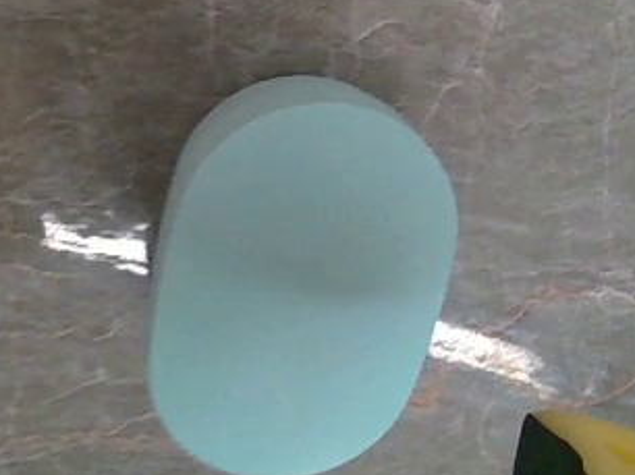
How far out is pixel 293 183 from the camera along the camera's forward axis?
4.28 inches

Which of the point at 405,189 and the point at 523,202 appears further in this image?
the point at 523,202

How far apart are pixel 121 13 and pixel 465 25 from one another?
0.054 m

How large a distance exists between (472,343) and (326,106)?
0.064m

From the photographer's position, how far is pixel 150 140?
12.6cm

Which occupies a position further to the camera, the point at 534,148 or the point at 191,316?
the point at 534,148

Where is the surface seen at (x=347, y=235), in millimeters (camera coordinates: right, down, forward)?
(4, 0, 113)

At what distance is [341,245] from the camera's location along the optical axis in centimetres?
11.3

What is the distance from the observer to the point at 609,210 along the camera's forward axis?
0.483ft

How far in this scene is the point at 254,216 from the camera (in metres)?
0.109

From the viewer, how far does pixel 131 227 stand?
132 millimetres

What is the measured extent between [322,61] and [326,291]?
0.037 m

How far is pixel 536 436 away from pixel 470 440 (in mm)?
72

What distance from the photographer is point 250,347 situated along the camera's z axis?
0.383 ft

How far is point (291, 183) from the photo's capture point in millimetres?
109

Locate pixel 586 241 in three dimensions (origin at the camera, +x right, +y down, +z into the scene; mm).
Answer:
(46, 0, 149)

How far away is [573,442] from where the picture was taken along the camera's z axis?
8.5cm

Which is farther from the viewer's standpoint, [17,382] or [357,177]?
[17,382]

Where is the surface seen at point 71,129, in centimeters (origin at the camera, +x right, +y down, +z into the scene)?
(-3.8, -1.7, 12.3)

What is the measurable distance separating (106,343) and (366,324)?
48mm

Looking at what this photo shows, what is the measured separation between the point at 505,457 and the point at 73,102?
0.105 metres
